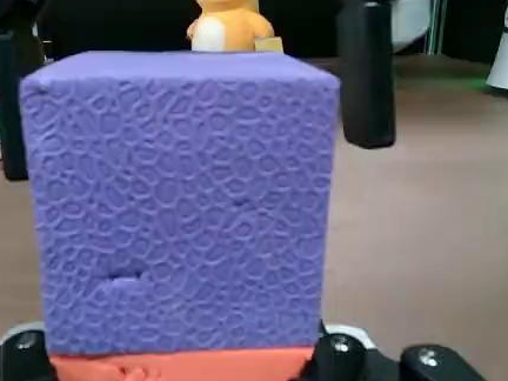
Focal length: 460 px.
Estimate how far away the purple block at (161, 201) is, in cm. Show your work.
True size ≈ 5.5 cm
Edges: (34, 206), (328, 195)
Apparent size = √((328 − 34)² + (206 − 195)²) = 294 px
Depth = focal length × true size / apparent size = 460 × 5.5 / 294 = 8.6 cm
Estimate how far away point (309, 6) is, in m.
1.288
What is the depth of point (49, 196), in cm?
8.3
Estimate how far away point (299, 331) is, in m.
0.095
